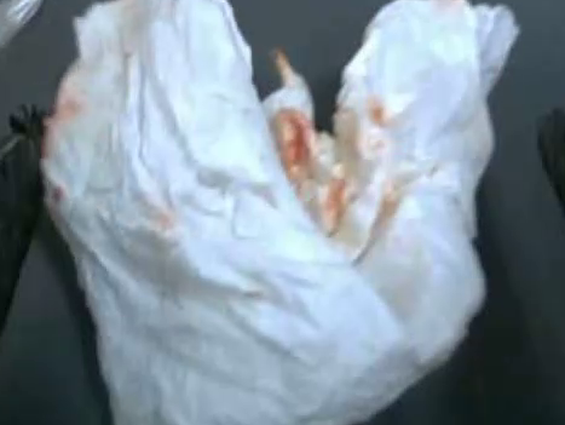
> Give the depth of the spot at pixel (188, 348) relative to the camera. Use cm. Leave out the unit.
8.1
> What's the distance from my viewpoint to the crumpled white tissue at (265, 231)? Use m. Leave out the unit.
0.079
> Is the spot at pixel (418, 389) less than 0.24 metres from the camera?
yes
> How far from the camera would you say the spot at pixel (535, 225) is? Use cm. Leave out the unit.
12.4
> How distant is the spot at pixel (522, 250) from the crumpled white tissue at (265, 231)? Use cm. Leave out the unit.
6.5
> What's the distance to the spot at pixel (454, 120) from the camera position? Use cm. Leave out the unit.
10.1
